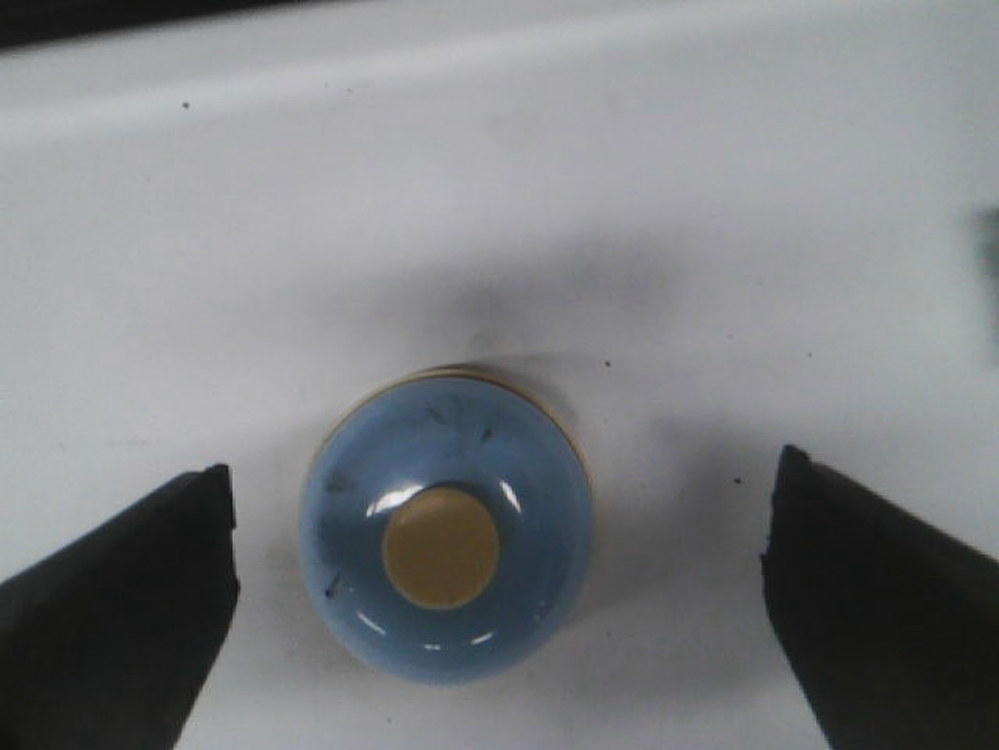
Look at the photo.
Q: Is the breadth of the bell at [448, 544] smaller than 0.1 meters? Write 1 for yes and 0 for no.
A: 1
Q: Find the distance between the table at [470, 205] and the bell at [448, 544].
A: 0.082 meters
